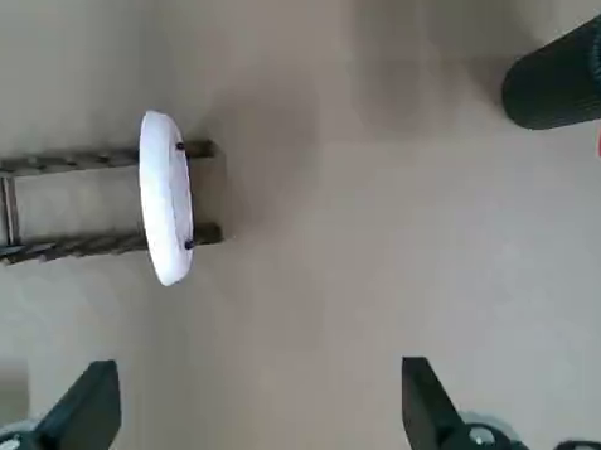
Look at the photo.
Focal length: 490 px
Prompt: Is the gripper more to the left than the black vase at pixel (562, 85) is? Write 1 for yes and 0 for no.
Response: 1

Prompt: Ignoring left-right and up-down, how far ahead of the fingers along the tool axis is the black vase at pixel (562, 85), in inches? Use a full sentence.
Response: The forward distance from the fingertips along the tool axis to the black vase at pixel (562, 85) is 13.2in.

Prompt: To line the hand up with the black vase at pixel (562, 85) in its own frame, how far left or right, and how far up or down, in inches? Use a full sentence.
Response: In gripper coordinates, pointing the fingers straight at the black vase at pixel (562, 85) calls for a shift of 10.7in to the right and 4.7in up.

